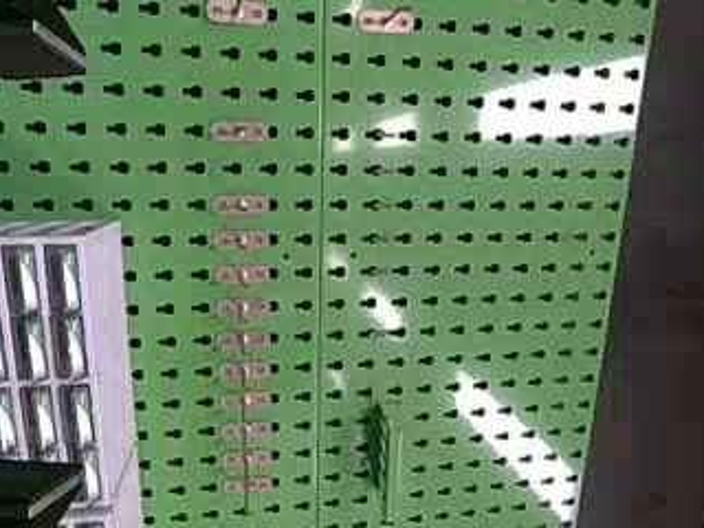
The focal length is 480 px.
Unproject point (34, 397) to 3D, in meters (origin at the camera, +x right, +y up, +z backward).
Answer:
(-0.353, -0.148, -0.500)

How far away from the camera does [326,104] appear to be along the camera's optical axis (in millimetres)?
652

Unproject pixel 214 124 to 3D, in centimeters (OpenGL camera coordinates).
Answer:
(-18.5, 18.7, -62.4)

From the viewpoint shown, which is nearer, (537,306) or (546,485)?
(537,306)

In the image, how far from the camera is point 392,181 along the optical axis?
2.281 ft

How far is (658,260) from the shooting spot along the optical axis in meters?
0.905

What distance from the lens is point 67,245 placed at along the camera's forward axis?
484mm

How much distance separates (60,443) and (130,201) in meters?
0.311

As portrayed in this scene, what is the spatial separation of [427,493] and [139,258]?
61.5cm

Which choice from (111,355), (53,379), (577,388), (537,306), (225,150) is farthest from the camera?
(577,388)

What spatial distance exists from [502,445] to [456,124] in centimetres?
54.5

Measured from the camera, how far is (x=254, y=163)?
0.647 m

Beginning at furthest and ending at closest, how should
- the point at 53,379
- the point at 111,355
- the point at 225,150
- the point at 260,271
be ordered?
1. the point at 260,271
2. the point at 225,150
3. the point at 111,355
4. the point at 53,379

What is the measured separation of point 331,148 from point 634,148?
543 millimetres

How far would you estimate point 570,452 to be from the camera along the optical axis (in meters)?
0.868

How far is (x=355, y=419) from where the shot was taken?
76.4 centimetres

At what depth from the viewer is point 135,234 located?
2.072 feet

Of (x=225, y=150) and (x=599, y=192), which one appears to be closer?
(x=225, y=150)

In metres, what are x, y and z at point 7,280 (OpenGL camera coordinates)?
(-0.364, -0.017, -0.475)

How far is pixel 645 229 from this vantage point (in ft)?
2.900

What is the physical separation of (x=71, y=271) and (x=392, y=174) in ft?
1.426

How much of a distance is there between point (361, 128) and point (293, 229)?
0.172 m
